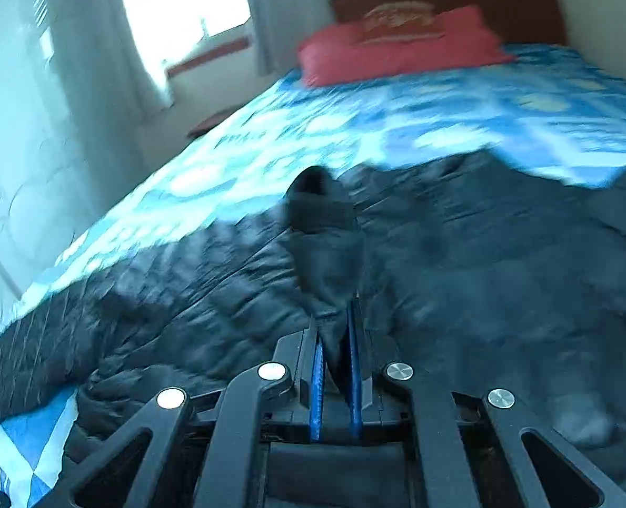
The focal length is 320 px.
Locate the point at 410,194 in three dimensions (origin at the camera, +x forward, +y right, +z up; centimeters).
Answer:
(34.0, 10.6, 6.4)

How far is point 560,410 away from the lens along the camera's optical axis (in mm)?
134

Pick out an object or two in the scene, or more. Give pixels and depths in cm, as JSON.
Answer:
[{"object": "jacket", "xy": [520, 268], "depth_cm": 22.4}, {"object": "red pillow", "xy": [400, 46], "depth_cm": 98.0}, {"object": "wooden headboard", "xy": [494, 4], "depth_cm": 98.4}]

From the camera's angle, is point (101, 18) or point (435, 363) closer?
point (435, 363)

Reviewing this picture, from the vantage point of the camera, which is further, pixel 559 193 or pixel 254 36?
pixel 254 36

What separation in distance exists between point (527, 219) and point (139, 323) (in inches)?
14.95

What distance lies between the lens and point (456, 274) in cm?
24.4

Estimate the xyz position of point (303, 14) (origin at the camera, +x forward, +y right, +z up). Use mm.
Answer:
(1253, -68, 1138)

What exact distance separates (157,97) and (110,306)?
1.89 metres

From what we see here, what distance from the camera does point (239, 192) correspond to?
0.52m

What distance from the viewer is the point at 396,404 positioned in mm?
71

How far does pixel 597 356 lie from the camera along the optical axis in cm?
14.5

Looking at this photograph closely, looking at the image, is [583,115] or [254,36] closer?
[583,115]

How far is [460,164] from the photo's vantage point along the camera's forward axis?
357 mm

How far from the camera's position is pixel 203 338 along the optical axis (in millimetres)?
250

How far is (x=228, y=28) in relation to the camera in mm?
1562

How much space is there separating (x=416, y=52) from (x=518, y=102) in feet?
1.89

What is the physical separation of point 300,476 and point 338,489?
22mm
